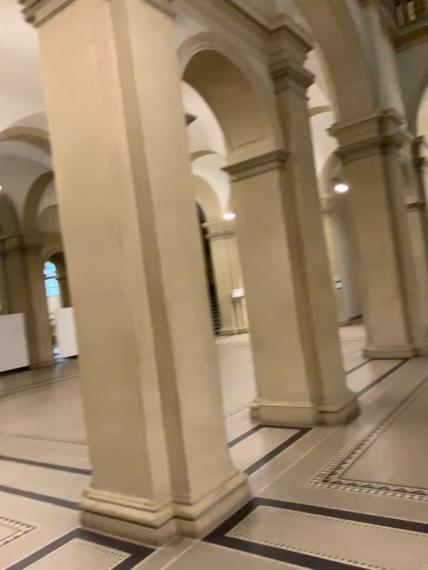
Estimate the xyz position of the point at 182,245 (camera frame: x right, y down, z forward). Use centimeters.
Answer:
(-24, -29, 357)

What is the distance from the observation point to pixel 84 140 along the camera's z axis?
3.52 m

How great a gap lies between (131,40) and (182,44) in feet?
1.73

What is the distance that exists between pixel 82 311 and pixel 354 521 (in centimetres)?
240

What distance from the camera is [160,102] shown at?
12.0 feet

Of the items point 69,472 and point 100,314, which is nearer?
point 100,314

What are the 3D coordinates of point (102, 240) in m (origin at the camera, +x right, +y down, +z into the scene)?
(-0.82, -0.31, 3.45)

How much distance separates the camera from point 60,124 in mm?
3689

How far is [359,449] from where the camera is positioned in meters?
4.38

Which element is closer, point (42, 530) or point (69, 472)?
point (42, 530)

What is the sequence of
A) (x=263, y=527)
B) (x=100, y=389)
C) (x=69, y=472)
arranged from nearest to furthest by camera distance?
1. (x=263, y=527)
2. (x=100, y=389)
3. (x=69, y=472)

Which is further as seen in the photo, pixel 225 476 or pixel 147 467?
pixel 225 476

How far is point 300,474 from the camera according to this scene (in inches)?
158

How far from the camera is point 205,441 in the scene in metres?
3.55

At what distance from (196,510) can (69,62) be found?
3.39 m

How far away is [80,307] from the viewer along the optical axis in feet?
11.8

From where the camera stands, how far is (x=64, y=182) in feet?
12.2

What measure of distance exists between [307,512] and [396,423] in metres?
2.03

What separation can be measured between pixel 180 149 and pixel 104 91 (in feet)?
2.25

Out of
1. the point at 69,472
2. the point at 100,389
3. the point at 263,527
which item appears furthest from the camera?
the point at 69,472

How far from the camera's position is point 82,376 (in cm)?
364

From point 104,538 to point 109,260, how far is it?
78.0 inches

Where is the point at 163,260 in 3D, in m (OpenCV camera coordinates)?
(-0.38, -0.17, 3.48)
